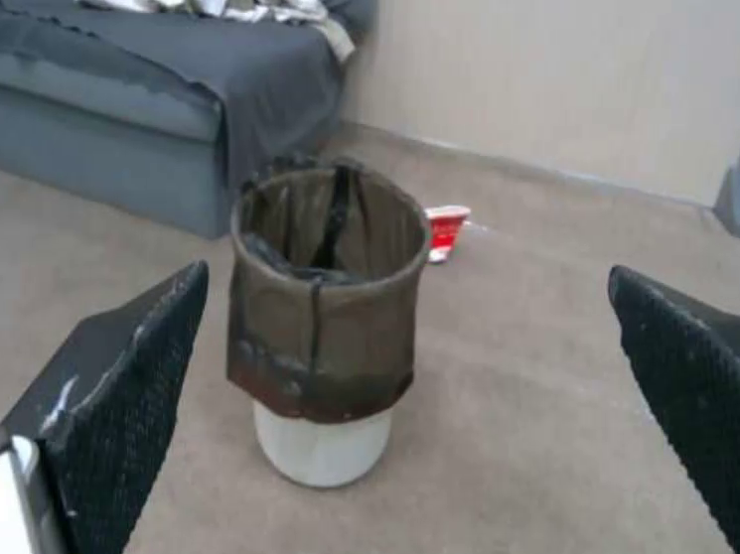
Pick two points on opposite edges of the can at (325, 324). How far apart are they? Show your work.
Actual span ≈ 21.1 cm
Edge pixels: (229, 321), (414, 327)
Apparent span = √((414 − 229)² + (327 − 321)²) = 185 px
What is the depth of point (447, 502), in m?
0.624
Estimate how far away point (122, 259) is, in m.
0.949
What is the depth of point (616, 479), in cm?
68.0
